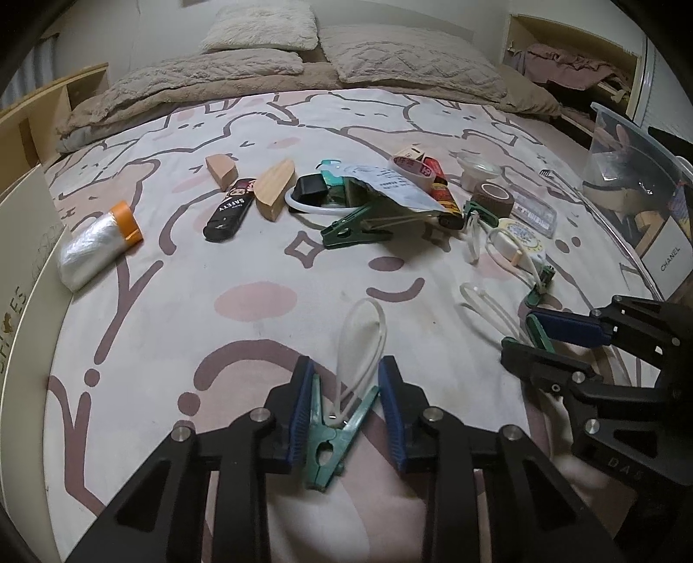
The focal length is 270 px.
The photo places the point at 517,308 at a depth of 15.1cm.
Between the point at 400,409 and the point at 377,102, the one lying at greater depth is the point at 377,102.
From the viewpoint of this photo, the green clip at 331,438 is 10.1cm away.
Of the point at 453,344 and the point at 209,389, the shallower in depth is the point at 209,389.
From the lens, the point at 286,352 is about 12.9cm away.
